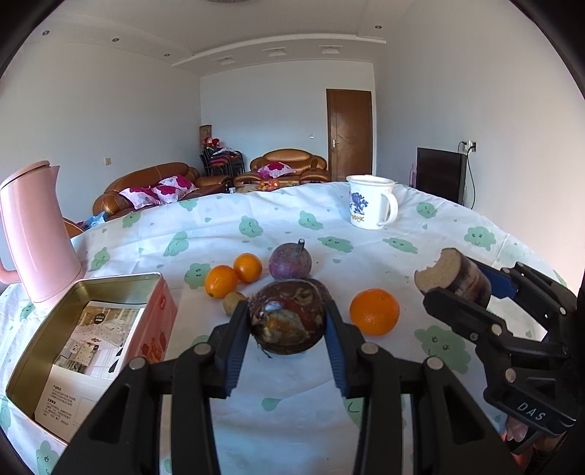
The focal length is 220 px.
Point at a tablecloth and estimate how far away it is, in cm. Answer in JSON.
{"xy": [293, 369], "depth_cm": 16.1}
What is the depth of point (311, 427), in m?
0.12
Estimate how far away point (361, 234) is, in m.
0.40
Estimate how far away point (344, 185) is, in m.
0.54
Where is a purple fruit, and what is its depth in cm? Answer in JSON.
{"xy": [290, 261], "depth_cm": 24.8}
